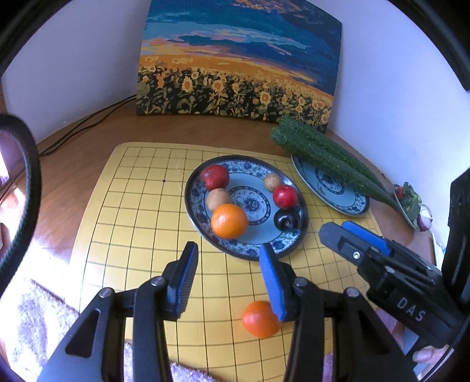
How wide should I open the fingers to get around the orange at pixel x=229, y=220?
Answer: 3.4 cm.
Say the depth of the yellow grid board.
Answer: 16.7 cm.
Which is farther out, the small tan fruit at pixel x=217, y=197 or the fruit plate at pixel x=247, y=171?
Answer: The fruit plate.
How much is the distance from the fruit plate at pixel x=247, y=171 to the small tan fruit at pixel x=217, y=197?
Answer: 8.4 cm.
